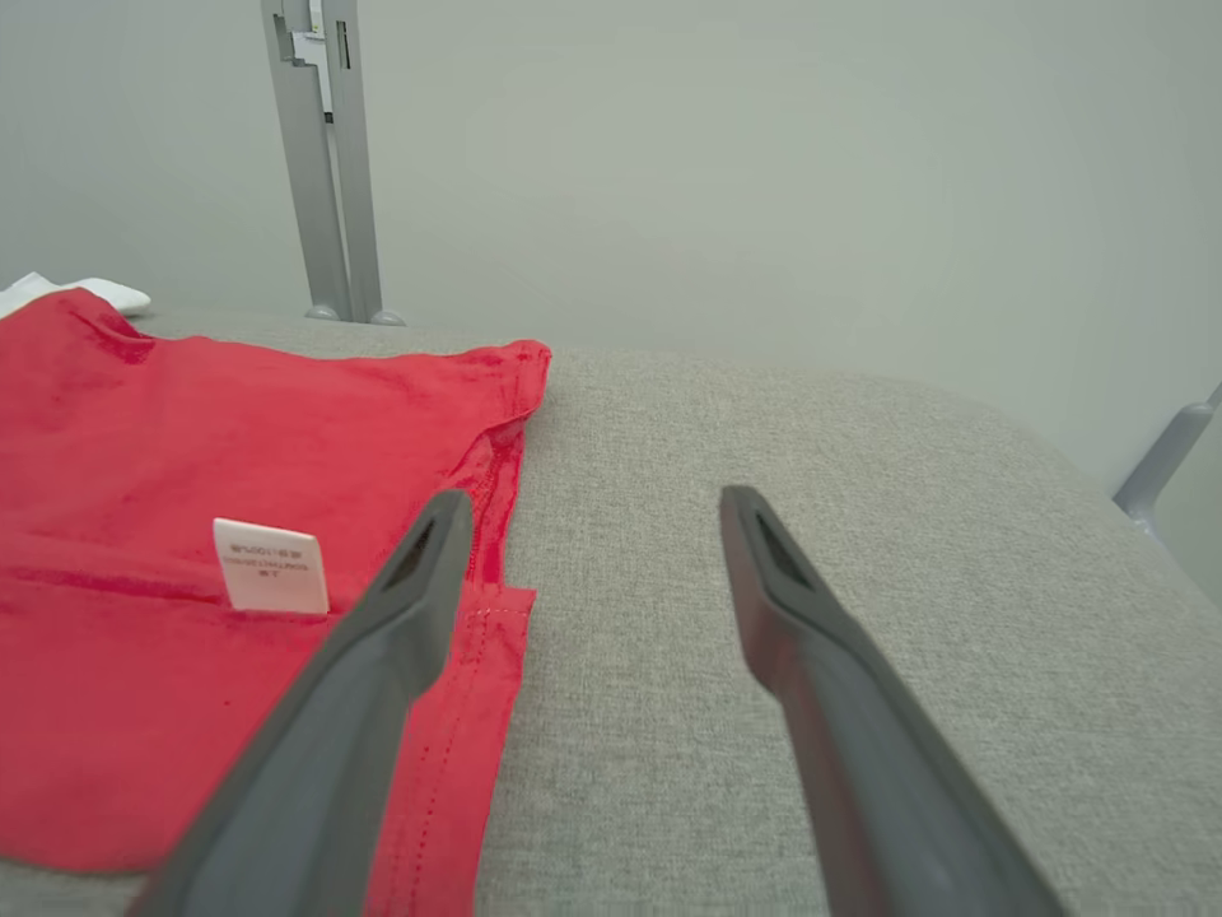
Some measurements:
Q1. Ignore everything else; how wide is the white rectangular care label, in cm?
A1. around 2.7cm

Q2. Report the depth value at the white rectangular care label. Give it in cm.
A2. around 16.3cm

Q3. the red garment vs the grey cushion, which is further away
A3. the grey cushion

